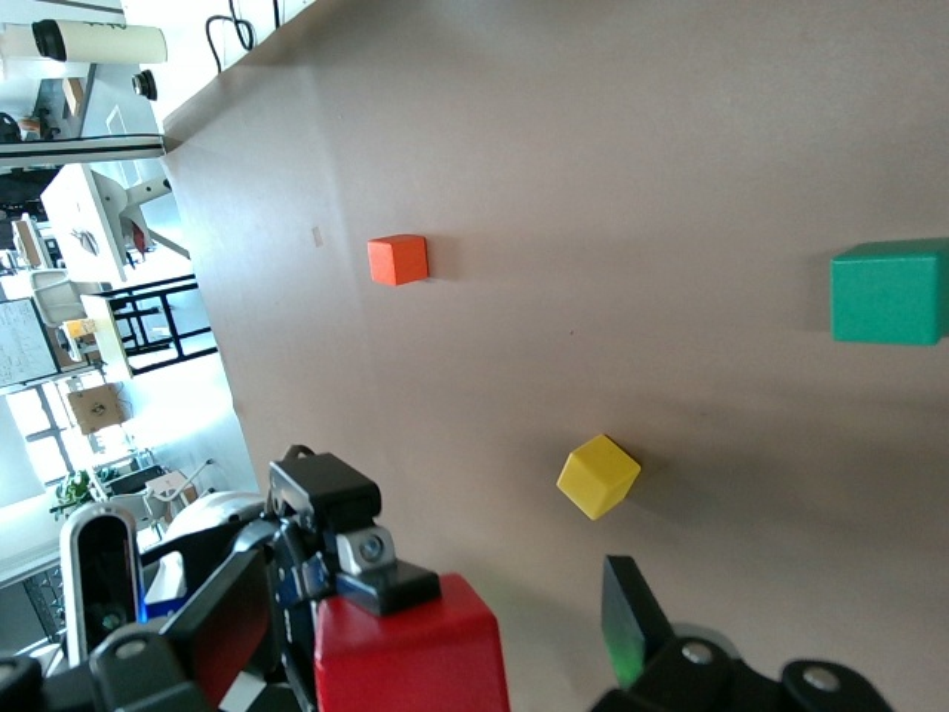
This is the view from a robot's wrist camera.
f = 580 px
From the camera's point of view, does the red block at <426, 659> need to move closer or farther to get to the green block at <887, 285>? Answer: farther
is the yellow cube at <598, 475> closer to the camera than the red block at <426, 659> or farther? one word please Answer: farther
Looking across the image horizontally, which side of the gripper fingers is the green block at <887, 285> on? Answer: right
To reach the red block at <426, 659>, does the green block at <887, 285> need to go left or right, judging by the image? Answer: left
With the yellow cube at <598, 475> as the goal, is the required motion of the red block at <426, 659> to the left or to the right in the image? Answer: right
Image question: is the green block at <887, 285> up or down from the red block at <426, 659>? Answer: up
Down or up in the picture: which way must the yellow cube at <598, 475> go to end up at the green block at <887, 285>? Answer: up
